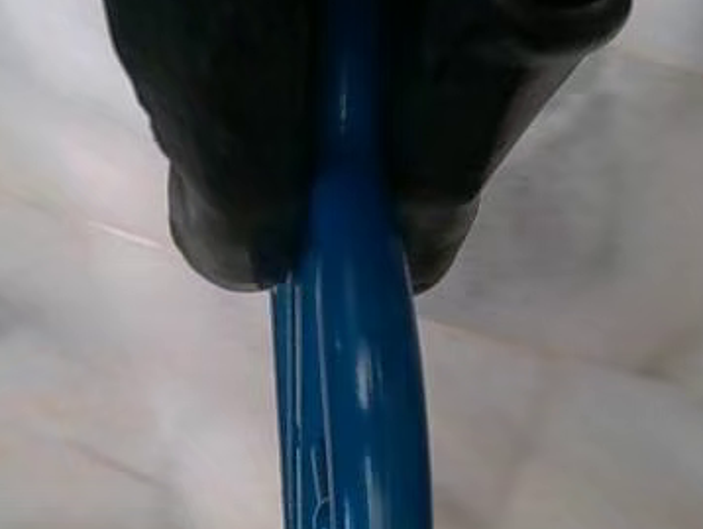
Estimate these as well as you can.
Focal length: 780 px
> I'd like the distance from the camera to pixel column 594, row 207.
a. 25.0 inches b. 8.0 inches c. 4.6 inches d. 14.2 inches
a
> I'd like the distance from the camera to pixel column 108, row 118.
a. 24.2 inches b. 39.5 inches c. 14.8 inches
a
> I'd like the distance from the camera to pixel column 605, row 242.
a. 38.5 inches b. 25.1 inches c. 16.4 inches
b
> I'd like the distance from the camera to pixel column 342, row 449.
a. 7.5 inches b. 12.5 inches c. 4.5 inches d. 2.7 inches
d
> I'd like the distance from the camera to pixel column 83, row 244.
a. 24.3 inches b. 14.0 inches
a
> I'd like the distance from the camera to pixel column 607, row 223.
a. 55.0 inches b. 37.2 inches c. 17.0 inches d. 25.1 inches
d
